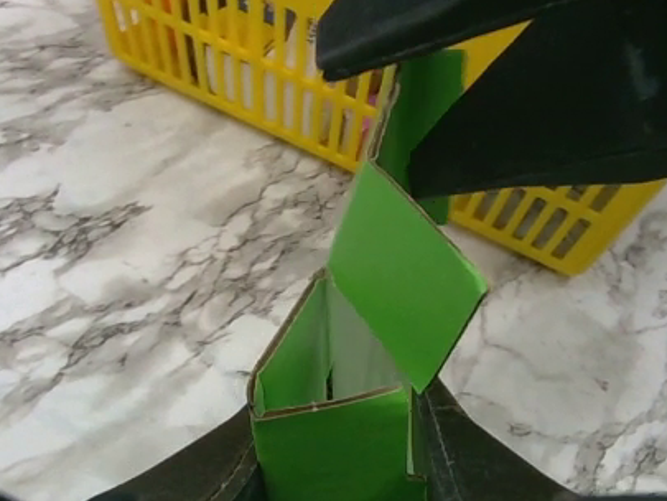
Pixel <170, 37> sits 46 cm from the camera.
The estimated depth of pixel <280, 285> from the camera is 39 cm.
When pixel <326, 244> and pixel <46, 46> are compared by camera distance, the farther is pixel <46, 46>.
Between pixel <601, 160> and pixel <366, 422>, the one lying at greater depth is pixel <601, 160>.
Measured from the camera, pixel <181, 371> is 34 cm away.
Pixel <366, 422> lies at a distance from pixel <326, 244> of about 32 cm.
